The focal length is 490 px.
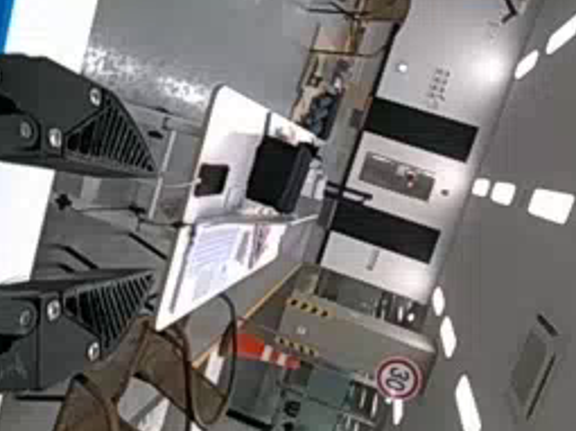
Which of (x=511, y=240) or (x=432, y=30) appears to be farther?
(x=432, y=30)

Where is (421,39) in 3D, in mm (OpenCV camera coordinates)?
(2460, -3249, 8924)

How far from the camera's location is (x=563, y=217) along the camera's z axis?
4367mm

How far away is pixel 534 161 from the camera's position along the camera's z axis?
5834 millimetres

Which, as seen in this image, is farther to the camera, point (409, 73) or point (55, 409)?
point (409, 73)

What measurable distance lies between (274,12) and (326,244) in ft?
20.743

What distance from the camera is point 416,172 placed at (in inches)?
358.75

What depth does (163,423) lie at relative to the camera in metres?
3.835

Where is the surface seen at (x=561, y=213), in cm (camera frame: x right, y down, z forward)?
(255.3, -2.1, 443.2)

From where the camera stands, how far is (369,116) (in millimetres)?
9171

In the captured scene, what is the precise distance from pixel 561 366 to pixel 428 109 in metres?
6.339

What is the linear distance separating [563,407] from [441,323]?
4585 millimetres

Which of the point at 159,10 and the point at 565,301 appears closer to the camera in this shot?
the point at 159,10

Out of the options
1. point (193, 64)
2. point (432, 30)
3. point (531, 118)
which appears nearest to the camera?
point (193, 64)

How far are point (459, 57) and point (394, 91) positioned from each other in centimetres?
132.5

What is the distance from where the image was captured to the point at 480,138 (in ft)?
29.188

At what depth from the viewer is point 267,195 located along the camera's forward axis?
1488 millimetres

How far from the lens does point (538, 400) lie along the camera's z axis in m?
3.652

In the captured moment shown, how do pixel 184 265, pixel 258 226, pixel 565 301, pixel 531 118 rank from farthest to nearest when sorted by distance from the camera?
pixel 531 118 → pixel 565 301 → pixel 258 226 → pixel 184 265

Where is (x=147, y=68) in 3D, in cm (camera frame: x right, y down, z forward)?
(-61.7, -65.1, 220.0)

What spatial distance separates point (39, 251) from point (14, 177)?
1.469m

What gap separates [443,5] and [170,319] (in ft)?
30.192

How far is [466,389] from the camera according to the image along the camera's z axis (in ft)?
18.040
